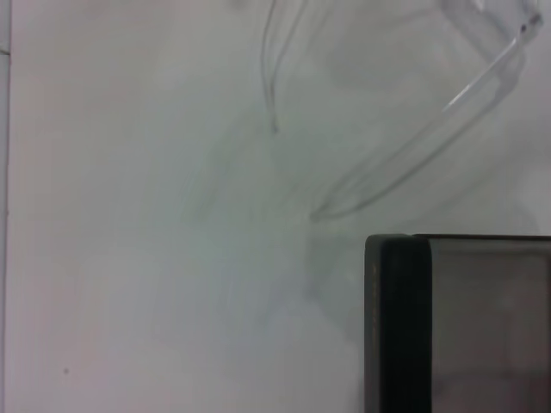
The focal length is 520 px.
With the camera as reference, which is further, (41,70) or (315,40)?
(41,70)

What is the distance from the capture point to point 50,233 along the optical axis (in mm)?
411

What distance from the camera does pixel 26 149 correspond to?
43.9 cm

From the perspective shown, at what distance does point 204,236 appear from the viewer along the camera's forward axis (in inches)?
13.41

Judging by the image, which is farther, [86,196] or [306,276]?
[86,196]

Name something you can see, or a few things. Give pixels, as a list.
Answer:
- case [395, 327]
- glasses [413, 163]

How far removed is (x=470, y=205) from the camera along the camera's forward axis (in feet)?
0.871

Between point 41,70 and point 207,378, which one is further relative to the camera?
point 41,70

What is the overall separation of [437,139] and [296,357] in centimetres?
14.3

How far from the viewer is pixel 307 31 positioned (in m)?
0.324

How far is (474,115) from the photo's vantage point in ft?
0.886

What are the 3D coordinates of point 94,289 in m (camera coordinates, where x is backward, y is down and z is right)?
(-0.380, 0.058, -0.126)

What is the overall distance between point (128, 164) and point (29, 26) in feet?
0.601

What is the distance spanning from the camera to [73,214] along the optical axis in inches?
15.84

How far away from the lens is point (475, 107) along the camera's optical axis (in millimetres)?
270

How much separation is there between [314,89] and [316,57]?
0.067 ft

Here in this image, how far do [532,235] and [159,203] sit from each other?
0.230 m

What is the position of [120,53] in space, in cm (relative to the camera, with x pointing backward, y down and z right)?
(-40.2, -11.8, -11.3)
